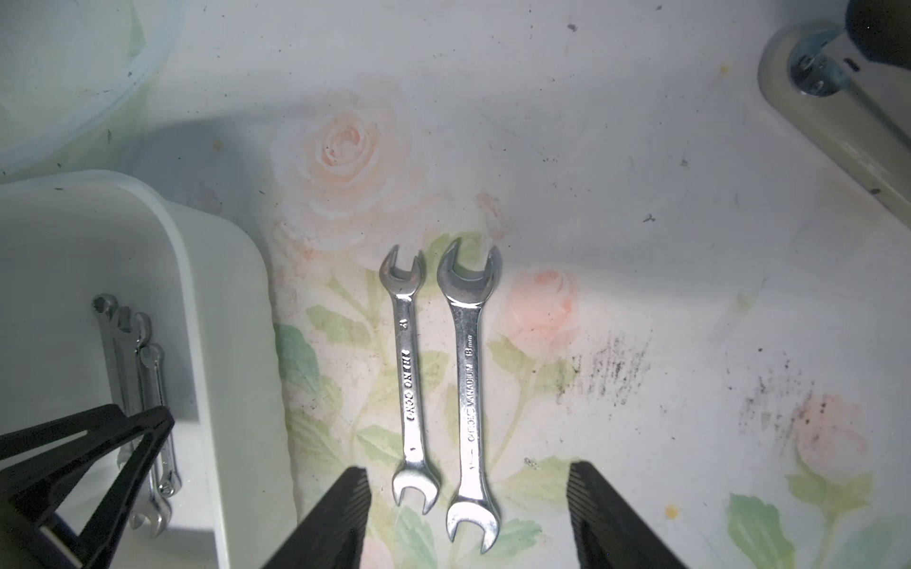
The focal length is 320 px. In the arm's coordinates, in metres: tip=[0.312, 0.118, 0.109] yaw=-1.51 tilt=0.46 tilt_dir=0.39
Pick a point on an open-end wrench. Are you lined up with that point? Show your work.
Open-end wrench: pixel (150, 354)
Spot straight below the gripper: (486, 377)
Error right in the picture ~ -0.236 m
Error up in the picture ~ 0.005 m
Picture right, in the arm's axes = (cos(yaw), sin(yaw)) = (cos(-1.51), sin(-1.51)) = (0.061, -0.998)
Picture up, in the arm's axes = (-sin(yaw), cos(yaw)) = (0.998, 0.061)
Move = error right * picture right + error up * picture up = -0.236 * (0.061, -0.998) + 0.005 * (0.998, 0.061) = (-0.009, 0.236) m
Target = tip + move = (0.312, 0.118) + (-0.009, 0.236) = (0.303, 0.354) m
Length of the move = sqrt((-0.009)**2 + 0.236**2) = 0.236 m
Lined up (within 0.02 m)? 0.236 >= 0.02, so no
